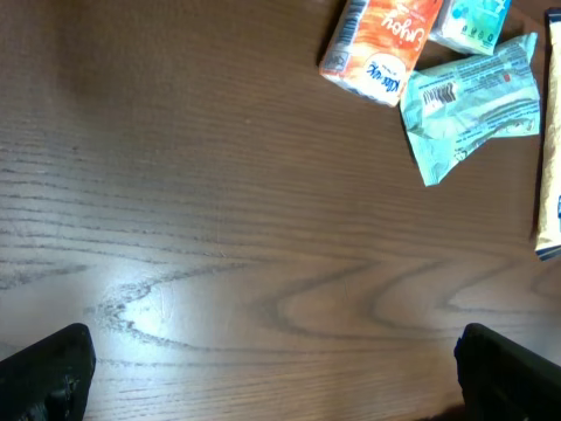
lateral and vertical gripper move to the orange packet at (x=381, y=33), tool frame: 64 mm right; 69 mm up
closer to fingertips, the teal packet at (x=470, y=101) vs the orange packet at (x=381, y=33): the orange packet
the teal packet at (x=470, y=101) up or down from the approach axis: up
